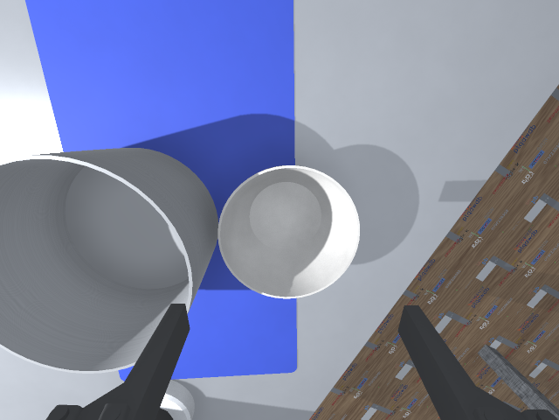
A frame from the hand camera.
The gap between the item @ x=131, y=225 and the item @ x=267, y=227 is 1 cm.
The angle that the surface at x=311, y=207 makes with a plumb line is 90 deg.
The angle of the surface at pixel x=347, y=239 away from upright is 15 deg.
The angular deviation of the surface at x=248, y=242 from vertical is 30 deg.
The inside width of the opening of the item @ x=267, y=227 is 11 cm.
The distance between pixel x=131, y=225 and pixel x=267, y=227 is 13 cm.
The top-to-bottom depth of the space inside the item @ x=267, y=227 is 5 cm.
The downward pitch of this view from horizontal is 74 deg.
